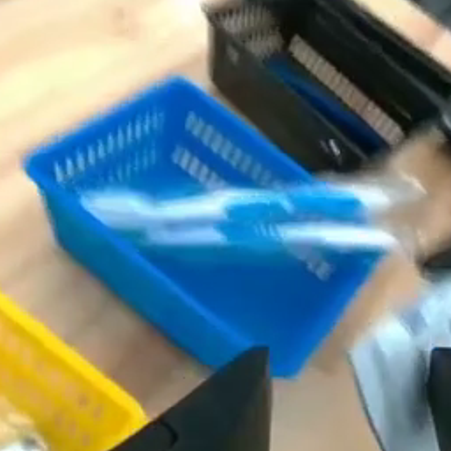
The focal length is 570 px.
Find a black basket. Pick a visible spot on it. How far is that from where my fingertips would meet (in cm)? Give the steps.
Where the fingertips would meet: at (355, 377), depth ~ 11.0 cm
Black basket: at (310, 67), depth ~ 46.3 cm
Forward = object depth - fingertip depth = 46.3 - 11.0 = 35.3 cm
Right of the fingertips ~ -0.3 cm
Down from the fingertips ~ -19.0 cm
Total distance = sqrt(forward**2 + right**2 + down**2) = sqrt(35.3**2 + (-0.3)**2 + (-19.0)**2) = 40.1 cm
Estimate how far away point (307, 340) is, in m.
0.260
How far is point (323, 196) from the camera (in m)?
0.297
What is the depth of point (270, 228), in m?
0.298
